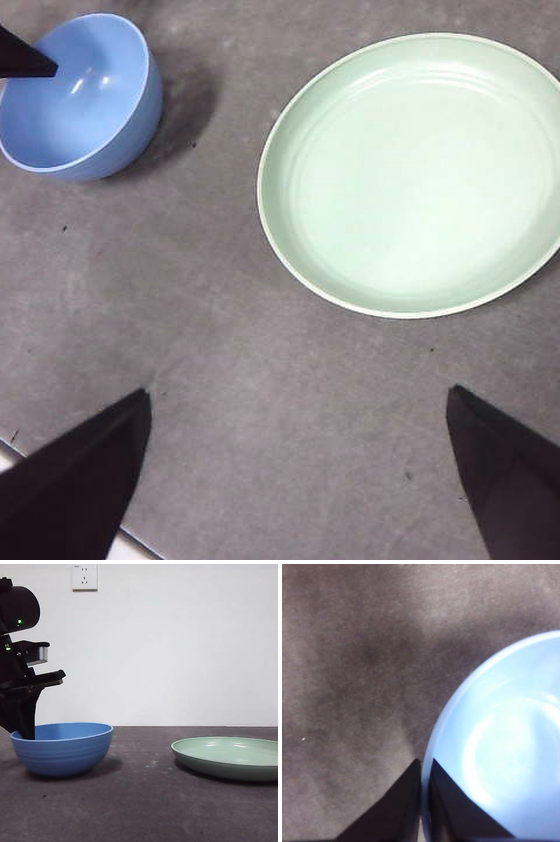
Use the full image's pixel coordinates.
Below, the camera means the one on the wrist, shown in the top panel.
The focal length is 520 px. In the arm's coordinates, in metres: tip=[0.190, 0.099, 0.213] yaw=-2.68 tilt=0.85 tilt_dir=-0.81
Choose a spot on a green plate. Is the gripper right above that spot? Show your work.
Green plate: pixel (424, 175)
Going straight down, the gripper lands at: (407, 473)
Gap right in the image ~ 0.026 m
Gap up in the image ~ 0.185 m
Image right, in the arm's axes = (cos(yaw), sin(yaw)) = (cos(-2.68), sin(-2.68)) = (-0.895, -0.445)
Image up, in the arm's axes = (-sin(yaw), cos(yaw)) = (0.445, -0.895)
Move = gap right * image right + gap up * image up = 0.026 * (-0.895, -0.445) + 0.185 * (0.445, -0.895) = (0.059, -0.177) m
Goal = tip + move = (0.190, 0.099) + (0.059, -0.177) = (0.249, -0.078) m
Length of the move = sqrt(0.059**2 + (-0.177)**2) = 0.187 m
Lined up (within 0.02 m)? 0.187 >= 0.02, so no
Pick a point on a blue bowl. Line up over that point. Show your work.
Blue bowl: pixel (81, 98)
Going straight down, the gripper lands at: (407, 473)
Gap right in the image ~ -0.245 m
Gap up in the image ~ 0.298 m
Image right, in the arm's axes = (cos(yaw), sin(yaw)) = (cos(-2.68), sin(-2.68)) = (-0.895, -0.445)
Image up, in the arm's axes = (-sin(yaw), cos(yaw)) = (0.445, -0.895)
Move = gap right * image right + gap up * image up = -0.245 * (-0.895, -0.445) + 0.298 * (0.445, -0.895) = (0.352, -0.158) m
Goal = tip + move = (0.190, 0.099) + (0.352, -0.158) = (0.542, -0.059) m
Length of the move = sqrt(0.352**2 + (-0.158)**2) = 0.386 m
Already lined up (within 0.02 m)? 0.386 >= 0.02, so no
